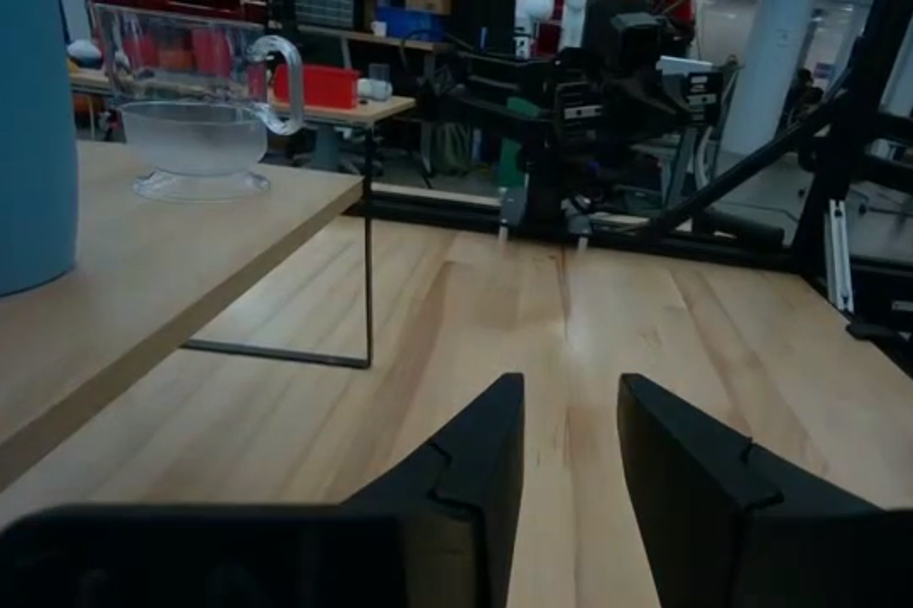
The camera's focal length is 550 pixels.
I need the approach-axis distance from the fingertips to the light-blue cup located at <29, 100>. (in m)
Something like 0.07 m.
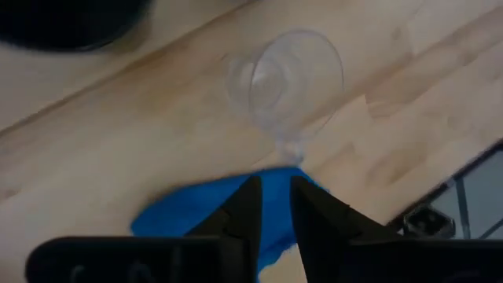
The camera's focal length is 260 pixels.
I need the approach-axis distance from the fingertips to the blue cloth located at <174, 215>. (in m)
Something like 0.10 m.
